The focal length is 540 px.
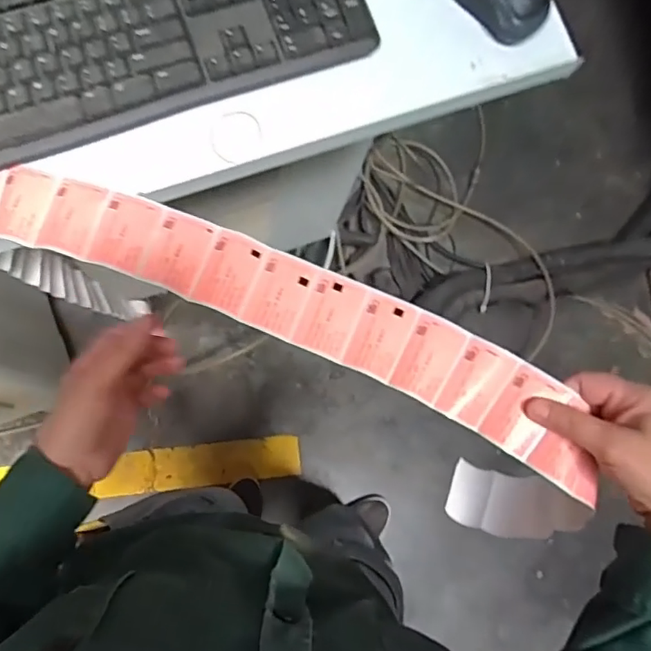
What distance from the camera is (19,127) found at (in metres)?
0.400

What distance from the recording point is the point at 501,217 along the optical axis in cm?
159.6

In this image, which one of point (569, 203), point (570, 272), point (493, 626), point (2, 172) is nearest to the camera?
point (2, 172)

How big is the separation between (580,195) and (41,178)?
58.95 inches

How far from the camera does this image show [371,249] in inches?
55.30

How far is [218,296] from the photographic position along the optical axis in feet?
1.348

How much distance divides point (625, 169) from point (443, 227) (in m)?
0.596

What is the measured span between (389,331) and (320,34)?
0.243 m

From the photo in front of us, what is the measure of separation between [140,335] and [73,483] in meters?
0.115

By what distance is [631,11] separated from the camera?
5.301 ft

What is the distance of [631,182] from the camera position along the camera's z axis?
1633 millimetres

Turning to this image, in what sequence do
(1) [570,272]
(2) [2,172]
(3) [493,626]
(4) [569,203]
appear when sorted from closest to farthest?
(2) [2,172] → (3) [493,626] → (1) [570,272] → (4) [569,203]

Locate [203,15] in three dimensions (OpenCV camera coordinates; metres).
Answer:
(-0.098, -0.241, 0.446)

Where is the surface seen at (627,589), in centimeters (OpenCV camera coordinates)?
(19.8, 17.6, 35.9)

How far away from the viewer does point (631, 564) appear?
367 mm

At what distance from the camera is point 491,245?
144.7 centimetres

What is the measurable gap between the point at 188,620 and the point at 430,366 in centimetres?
25.0

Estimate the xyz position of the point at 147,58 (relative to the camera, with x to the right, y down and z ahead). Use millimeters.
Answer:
(-139, -204, 430)

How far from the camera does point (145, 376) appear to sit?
449 millimetres

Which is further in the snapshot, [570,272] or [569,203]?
[569,203]

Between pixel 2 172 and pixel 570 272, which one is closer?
pixel 2 172

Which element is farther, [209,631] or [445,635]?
[445,635]

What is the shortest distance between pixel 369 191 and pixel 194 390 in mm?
657
